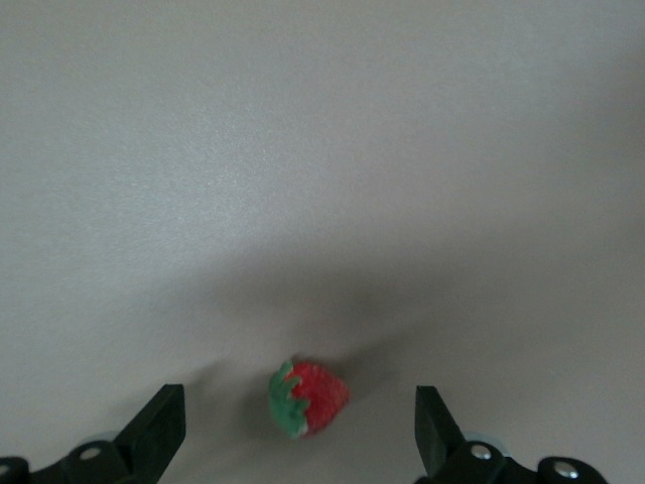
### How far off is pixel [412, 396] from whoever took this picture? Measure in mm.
It's about 186 millimetres away.

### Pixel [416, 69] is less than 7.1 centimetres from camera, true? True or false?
false

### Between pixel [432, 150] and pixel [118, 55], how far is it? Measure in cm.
I'd say 13.9 centimetres.

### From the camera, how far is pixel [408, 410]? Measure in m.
0.187 metres.

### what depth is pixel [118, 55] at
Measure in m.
Estimated at 0.157 metres.

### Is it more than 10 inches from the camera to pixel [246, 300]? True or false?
false

